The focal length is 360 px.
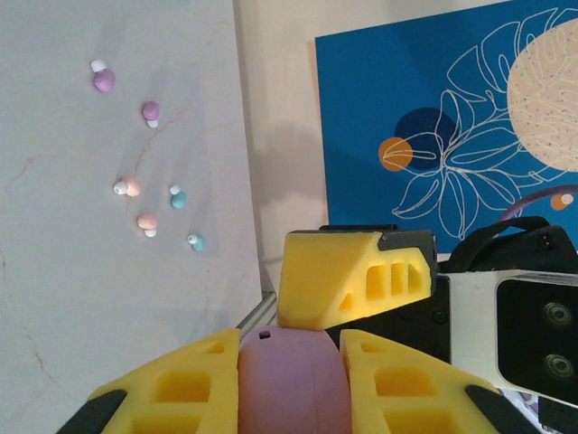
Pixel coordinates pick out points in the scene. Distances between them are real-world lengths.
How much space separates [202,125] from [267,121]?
232mm

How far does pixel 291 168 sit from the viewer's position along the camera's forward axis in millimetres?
712

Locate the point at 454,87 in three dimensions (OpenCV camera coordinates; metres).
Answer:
(0.287, -0.222, 0.613)

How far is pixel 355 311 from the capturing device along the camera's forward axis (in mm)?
106

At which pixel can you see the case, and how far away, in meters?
[292, 380], 0.073 meters

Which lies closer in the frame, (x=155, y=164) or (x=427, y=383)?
(x=427, y=383)

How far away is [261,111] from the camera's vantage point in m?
0.71

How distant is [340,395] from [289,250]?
5.6cm

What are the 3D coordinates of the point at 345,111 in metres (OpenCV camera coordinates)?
(0.105, -0.195, 0.668)

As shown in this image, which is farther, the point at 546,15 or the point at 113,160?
the point at 546,15

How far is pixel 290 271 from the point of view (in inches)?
4.47

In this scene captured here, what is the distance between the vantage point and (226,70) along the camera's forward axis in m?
0.58

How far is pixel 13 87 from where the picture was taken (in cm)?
25.0

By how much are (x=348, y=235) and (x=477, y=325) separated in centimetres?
7.9

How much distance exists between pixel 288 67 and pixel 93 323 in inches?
22.10

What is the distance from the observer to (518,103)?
0.59m

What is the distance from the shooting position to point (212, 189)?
0.52 m

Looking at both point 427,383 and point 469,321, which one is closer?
point 427,383
